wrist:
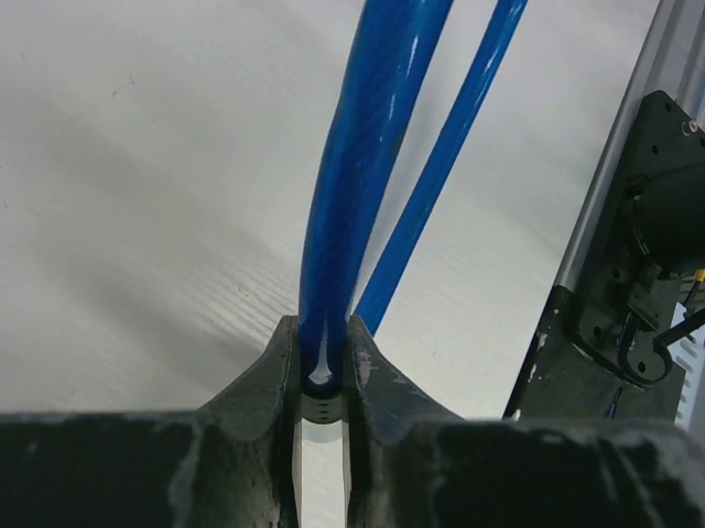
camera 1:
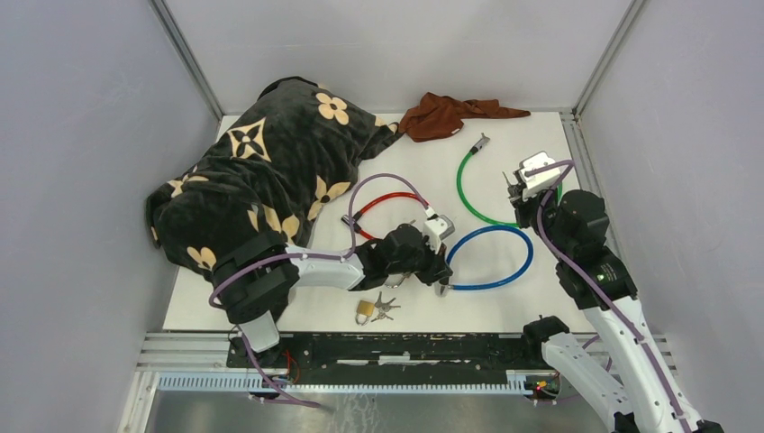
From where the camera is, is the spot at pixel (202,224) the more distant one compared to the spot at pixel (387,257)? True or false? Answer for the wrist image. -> false
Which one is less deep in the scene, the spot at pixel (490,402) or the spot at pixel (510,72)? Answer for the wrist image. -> spot at pixel (490,402)
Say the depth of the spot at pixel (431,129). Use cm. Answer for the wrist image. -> 26
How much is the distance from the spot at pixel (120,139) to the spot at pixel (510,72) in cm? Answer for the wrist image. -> 22
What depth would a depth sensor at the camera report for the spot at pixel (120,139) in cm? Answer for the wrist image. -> 19
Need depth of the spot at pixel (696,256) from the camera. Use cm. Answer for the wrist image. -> 27
